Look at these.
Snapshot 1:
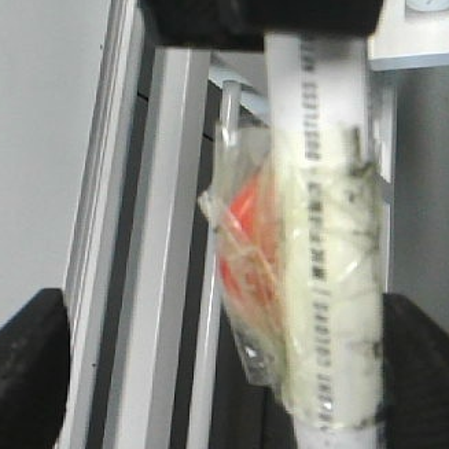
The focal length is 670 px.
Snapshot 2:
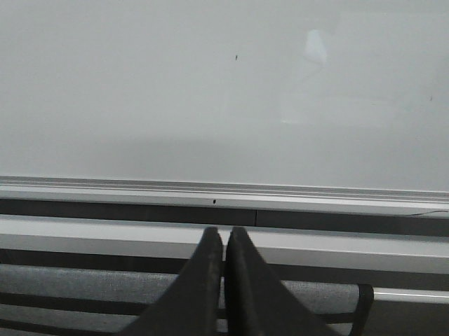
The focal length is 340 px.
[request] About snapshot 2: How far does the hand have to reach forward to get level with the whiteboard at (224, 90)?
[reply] 10.9 cm
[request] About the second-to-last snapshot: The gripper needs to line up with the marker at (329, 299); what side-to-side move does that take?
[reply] 1.6 cm right
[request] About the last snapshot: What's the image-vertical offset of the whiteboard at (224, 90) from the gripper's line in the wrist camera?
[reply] 3.5 cm up
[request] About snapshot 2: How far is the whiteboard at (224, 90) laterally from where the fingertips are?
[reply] 0.2 cm right
